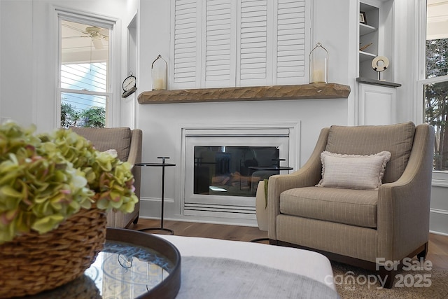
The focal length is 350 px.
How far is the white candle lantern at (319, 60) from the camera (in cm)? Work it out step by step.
Edges: (318, 42), (318, 83)
Physical size ≈ 36.9 cm
Apparent size = 83 - 42 = 41 px
Distance from the camera = focal length * physical size / apparent size = 350 * 36.9 / 41 = 315.0 cm
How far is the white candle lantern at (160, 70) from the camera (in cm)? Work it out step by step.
Edges: (159, 54), (159, 90)
Physical size ≈ 36.7 cm
Apparent size = 90 - 54 = 36 px
Distance from the camera = focal length * physical size / apparent size = 350 * 36.7 / 36 = 356.8 cm
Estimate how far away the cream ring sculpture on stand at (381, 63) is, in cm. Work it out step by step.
Edges: (371, 63), (389, 63)
Physical size ≈ 19.6 cm
Apparent size = 389 - 371 = 18 px
Distance from the camera = focal length * physical size / apparent size = 350 * 19.6 / 18 = 381.1 cm
